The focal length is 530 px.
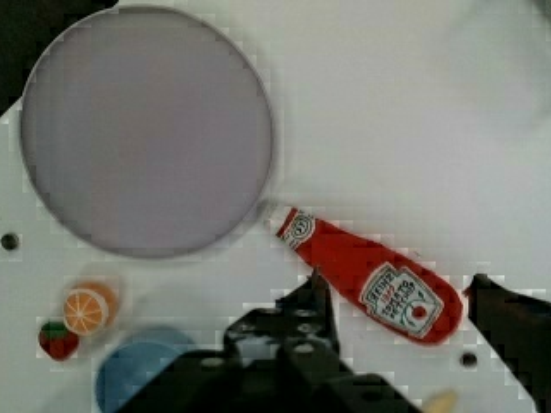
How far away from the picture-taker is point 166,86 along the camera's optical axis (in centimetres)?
51.2

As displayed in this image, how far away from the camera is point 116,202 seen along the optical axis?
519mm

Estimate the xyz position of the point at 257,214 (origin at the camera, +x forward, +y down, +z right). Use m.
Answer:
(0.542, 0.008, -0.018)

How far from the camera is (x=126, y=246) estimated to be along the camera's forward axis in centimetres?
52.0

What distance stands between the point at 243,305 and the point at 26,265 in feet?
0.725

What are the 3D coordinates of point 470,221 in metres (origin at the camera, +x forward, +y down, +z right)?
(0.531, 0.015, 0.198)

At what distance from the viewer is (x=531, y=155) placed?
53.1 centimetres

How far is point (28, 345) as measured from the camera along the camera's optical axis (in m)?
0.544

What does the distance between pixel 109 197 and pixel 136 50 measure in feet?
0.462

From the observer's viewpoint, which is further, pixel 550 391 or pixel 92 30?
pixel 92 30

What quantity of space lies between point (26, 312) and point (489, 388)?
0.470 metres

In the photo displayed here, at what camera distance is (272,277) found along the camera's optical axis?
0.540 metres

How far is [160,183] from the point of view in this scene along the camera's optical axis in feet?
1.704

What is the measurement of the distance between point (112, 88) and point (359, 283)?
0.295 metres

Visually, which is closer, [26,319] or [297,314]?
[297,314]

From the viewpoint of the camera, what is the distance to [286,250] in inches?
21.21

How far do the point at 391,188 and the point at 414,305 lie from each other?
0.121 m

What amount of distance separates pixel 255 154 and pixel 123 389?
25.4cm

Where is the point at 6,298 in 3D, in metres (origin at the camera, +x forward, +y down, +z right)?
(0.546, 0.092, -0.269)

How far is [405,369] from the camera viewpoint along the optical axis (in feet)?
1.749
